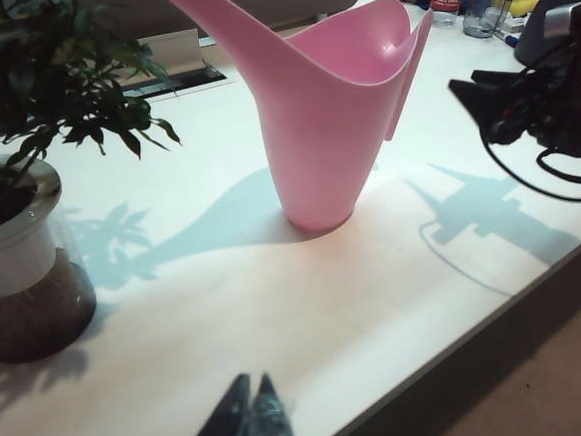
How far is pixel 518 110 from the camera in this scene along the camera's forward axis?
0.413 meters

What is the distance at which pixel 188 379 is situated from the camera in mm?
369

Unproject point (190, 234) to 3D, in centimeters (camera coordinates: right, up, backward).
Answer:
(-10.8, -1.8, -49.1)

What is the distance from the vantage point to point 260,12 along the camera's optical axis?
2.844ft

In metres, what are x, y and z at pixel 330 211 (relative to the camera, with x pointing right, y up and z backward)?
(0.042, 0.007, -0.471)

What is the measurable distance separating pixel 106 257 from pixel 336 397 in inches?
10.44

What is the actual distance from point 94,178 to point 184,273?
19.8cm

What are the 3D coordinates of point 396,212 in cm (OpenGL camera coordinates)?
(12.5, 0.6, -52.9)

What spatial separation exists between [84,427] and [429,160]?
19.45 inches

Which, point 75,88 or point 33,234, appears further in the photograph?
point 33,234

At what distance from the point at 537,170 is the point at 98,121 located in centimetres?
54.8

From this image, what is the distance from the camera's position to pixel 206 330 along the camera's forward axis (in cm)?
40.3

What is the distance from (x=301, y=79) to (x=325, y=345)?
0.737ft

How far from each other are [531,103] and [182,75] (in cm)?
55.9

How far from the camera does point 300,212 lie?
47.5 cm

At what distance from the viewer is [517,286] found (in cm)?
45.3

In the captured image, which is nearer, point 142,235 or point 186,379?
point 186,379

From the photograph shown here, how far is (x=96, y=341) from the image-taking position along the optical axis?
39.2 centimetres

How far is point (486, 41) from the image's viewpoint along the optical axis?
94.5cm

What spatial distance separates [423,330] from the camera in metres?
0.411

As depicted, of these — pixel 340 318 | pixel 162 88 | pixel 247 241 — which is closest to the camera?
pixel 340 318

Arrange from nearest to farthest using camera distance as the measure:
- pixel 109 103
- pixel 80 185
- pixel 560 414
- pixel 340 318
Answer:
pixel 109 103
pixel 340 318
pixel 80 185
pixel 560 414

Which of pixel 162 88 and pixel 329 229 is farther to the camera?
pixel 162 88
